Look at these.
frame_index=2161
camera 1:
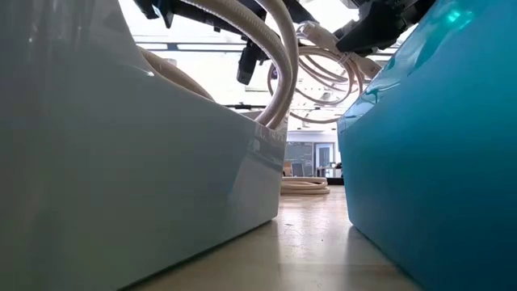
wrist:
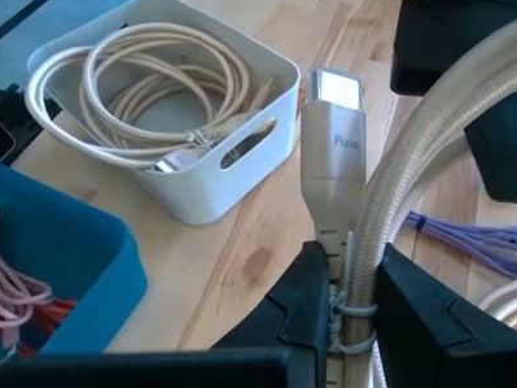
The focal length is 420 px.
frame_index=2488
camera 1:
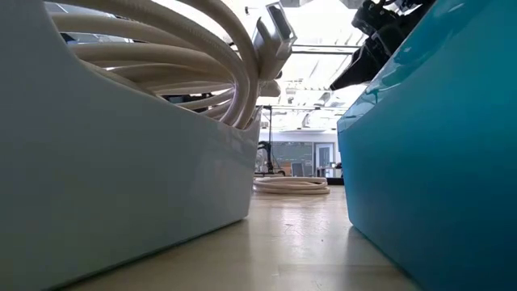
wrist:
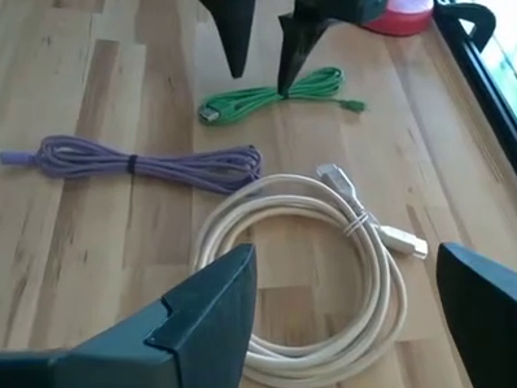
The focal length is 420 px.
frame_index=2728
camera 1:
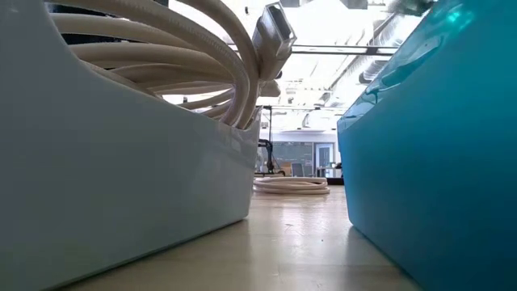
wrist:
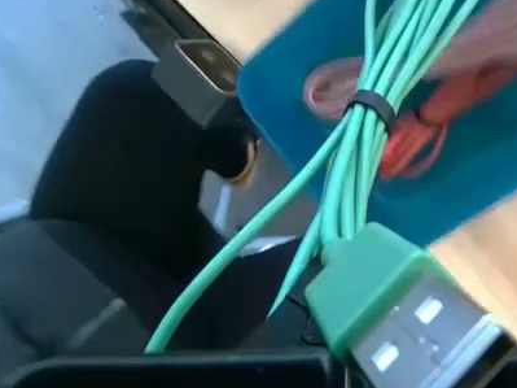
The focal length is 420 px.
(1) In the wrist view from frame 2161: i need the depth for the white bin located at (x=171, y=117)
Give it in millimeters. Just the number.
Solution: 410
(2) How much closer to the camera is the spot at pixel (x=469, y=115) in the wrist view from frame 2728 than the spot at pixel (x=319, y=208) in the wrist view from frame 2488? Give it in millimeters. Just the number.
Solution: 93
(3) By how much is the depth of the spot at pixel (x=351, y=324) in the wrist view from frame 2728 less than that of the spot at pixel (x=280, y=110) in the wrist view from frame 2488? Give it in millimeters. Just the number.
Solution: 329
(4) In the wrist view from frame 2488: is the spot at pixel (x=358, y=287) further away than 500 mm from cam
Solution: no
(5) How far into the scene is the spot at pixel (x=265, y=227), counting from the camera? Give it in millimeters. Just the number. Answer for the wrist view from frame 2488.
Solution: 317
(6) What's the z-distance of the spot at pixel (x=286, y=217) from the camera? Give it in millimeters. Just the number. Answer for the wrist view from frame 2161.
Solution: 342
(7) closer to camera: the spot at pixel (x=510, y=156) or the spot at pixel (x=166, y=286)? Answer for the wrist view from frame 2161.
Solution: spot at pixel (x=510, y=156)
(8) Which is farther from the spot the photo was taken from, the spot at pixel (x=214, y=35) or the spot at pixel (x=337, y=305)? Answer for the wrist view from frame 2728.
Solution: spot at pixel (x=214, y=35)
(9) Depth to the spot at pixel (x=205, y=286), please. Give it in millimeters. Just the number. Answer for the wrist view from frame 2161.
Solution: 317
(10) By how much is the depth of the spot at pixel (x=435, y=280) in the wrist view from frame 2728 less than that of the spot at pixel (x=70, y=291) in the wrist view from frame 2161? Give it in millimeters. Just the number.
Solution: 264
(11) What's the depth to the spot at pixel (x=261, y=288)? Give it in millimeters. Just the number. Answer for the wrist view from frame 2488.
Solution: 289
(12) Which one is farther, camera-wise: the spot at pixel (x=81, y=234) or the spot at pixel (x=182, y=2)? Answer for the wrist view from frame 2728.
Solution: spot at pixel (x=81, y=234)
